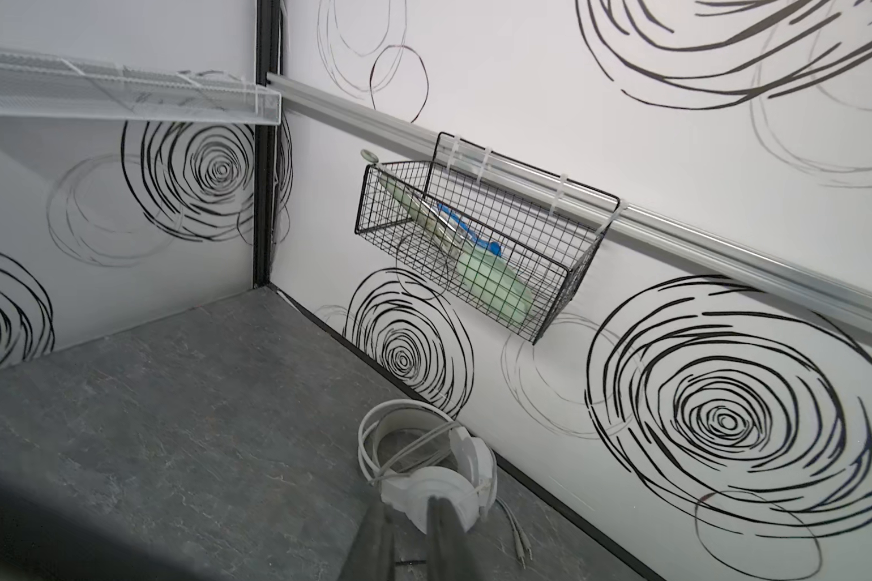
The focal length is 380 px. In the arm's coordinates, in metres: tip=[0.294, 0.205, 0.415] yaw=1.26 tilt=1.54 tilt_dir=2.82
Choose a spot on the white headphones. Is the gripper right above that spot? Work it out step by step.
White headphones: pixel (436, 479)
Where the gripper would land: below the picture
Gap right in the picture ≈ 0.112 m
Gap up in the picture ≈ 0.257 m
Picture right, in the arm's axes = (cos(yaw), sin(yaw)) = (cos(1.26), sin(1.26)) = (0.306, 0.952)
Picture up, in the arm's axes = (-sin(yaw), cos(yaw)) = (-0.952, 0.306)
Move = gap right · picture right + gap up · picture up = 0.112 · (0.306, 0.952) + 0.257 · (-0.952, 0.306) = (-0.210, 0.185) m
New position = tip + move = (0.294, 0.205) + (-0.210, 0.185) = (0.084, 0.390) m
Length of the move = √((-0.210)² + 0.185²) = 0.280 m
Lined up (within 0.02 m)? 0.280 ≥ 0.02, so no
